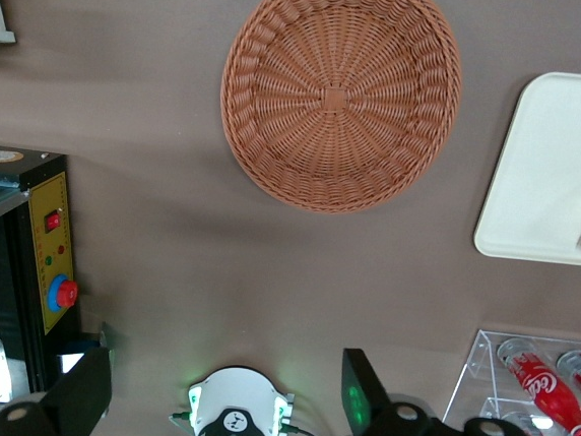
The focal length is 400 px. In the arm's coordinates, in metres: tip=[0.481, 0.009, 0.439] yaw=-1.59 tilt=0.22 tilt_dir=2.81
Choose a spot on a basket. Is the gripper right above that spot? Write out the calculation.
Basket: at (342, 75)
Where the gripper would land: (268, 156)
Error right in the image ≈ 0.097 m
Error up in the image ≈ 0.105 m
Image right, in the arm's axes = (cos(yaw), sin(yaw)) = (cos(-1.59), sin(-1.59)) = (-0.019, -1.000)
Image up, in the arm's axes = (-sin(yaw), cos(yaw)) = (1.000, -0.019)
Move = error right × image right + error up × image up = 0.097 × (-0.019, -1.000) + 0.105 × (1.000, -0.019) = (0.103, -0.099) m
New position = tip + move = (0.481, 0.009) + (0.103, -0.099) = (0.584, -0.090) m
Distance to move = √(0.103² + (-0.099)²) = 0.143 m
Lined up (within 0.02 m)? 0.143 ≥ 0.02, so no
